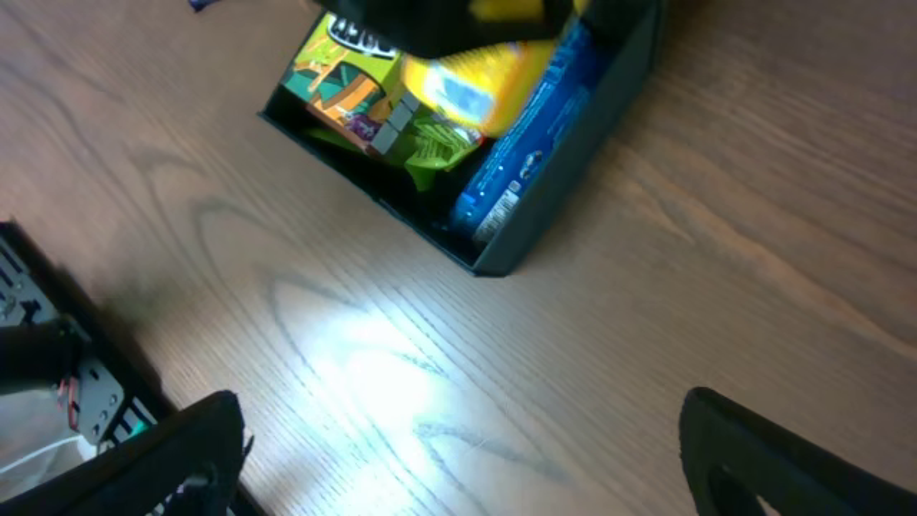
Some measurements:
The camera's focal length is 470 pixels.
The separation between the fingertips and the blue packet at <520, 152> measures 23.2 centimetres.
